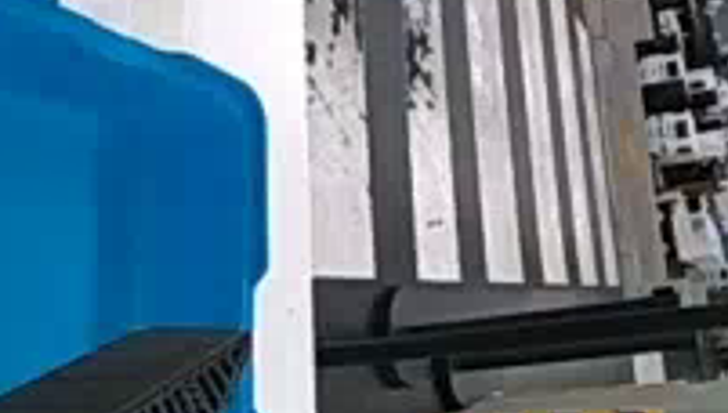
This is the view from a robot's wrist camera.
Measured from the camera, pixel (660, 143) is 7.85 metres away.
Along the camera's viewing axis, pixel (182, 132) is 0.52 metres out.
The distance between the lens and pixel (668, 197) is 7.99 metres.
